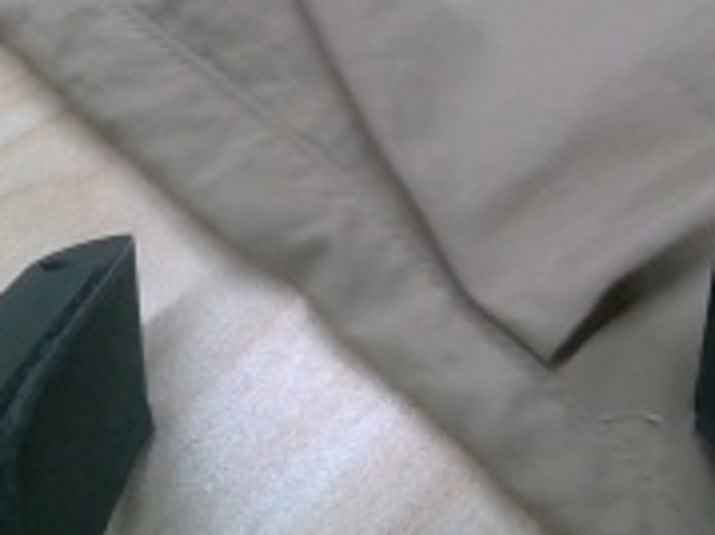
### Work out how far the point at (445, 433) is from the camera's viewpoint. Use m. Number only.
0.093

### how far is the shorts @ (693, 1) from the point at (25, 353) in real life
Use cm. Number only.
11.0

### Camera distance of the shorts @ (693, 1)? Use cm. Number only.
13.2

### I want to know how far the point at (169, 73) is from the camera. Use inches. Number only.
4.6

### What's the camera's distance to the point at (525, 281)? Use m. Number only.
0.101

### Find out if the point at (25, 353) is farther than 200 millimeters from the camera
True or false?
False.

